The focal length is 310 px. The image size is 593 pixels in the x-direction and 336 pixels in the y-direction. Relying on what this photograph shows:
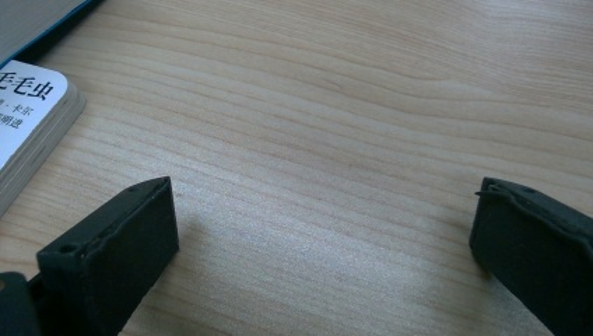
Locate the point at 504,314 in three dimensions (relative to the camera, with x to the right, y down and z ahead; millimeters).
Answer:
(60, 42, 87)

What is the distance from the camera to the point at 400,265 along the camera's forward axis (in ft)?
0.306

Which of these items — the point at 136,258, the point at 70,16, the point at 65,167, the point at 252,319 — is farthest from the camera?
the point at 70,16

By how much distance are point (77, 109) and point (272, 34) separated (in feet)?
0.281

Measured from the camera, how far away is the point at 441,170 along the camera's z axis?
0.352 feet

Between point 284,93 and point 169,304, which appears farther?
point 284,93

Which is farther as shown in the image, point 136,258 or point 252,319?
point 252,319

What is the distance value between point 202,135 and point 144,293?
0.199 ft

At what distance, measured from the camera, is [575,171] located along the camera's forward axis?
10.7 cm

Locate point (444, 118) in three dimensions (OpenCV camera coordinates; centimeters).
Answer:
(5.7, -1.9, 11.7)

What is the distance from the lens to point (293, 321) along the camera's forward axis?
0.087 m

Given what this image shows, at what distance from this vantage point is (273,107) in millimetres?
120

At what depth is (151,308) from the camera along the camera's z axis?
0.088 m

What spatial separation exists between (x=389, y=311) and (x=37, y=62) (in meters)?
0.170

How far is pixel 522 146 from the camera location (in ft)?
0.366

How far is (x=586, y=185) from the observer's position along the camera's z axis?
0.105 metres

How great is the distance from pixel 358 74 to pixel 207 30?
0.072 m
